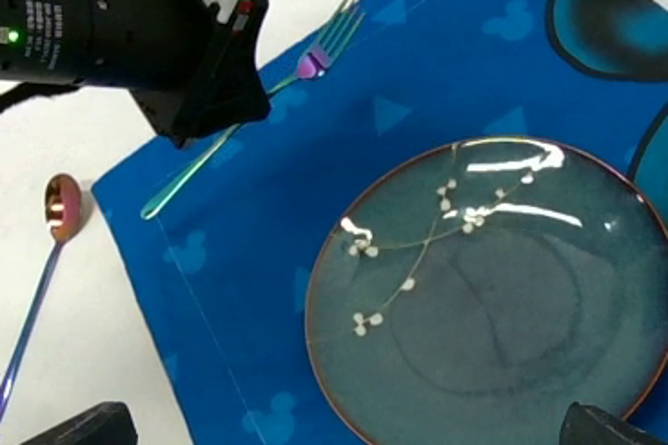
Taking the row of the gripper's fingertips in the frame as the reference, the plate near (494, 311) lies above it.
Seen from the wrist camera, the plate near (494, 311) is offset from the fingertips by 8.8 centimeters right.
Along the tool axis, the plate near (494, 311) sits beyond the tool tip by 19.8 centimeters.
